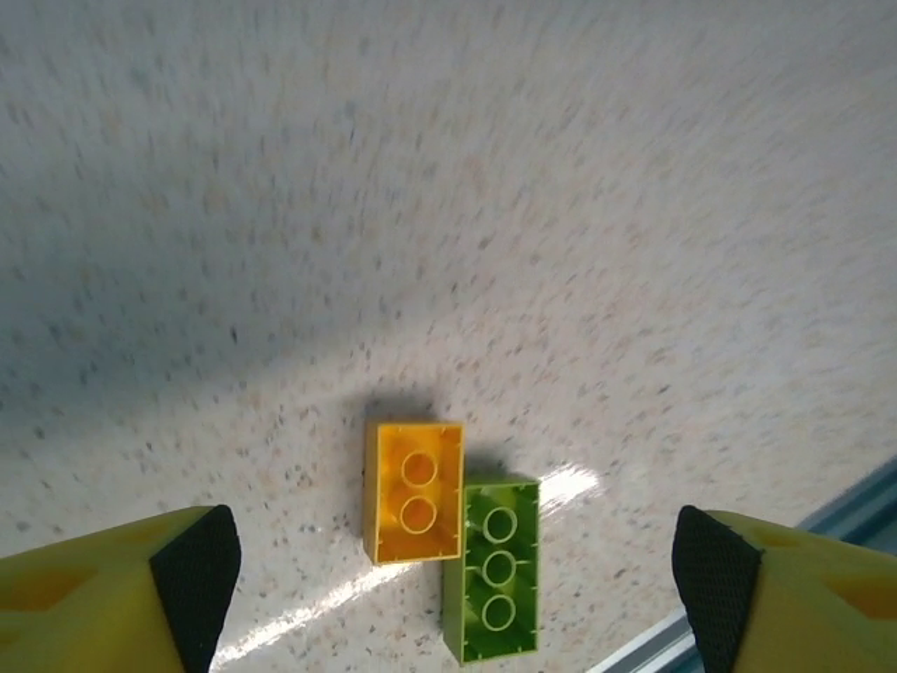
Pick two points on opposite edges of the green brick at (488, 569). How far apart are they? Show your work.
Real span ≈ 3.5 cm
Edges: (443, 569), (537, 569)
Span in pixels = 537 − 443 = 94 px
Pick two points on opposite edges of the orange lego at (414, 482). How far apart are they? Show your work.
Real span ≈ 4.7 cm
Edges: (414, 424), (414, 560)
Span in pixels = 560 − 424 = 136 px
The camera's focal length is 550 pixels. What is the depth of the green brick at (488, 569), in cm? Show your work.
Depth = focal length × real span ÷ span in pixels = 550 × 3.5 ÷ 94 = 20.5 cm
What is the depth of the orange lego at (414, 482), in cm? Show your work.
Depth = focal length × real span ÷ span in pixels = 550 × 4.7 ÷ 136 = 19.0 cm
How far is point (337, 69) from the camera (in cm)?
21.0
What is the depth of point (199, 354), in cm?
18.9
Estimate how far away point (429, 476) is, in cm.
19.3
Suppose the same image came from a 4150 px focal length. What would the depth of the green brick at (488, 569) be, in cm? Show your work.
Depth = focal length × real span ÷ span in pixels = 4150 × 3.5 ÷ 94 = 154.5 cm
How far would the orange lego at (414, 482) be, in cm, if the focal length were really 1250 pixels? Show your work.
Depth = focal length × real span ÷ span in pixels = 1250 × 4.7 ÷ 136 = 43.2 cm
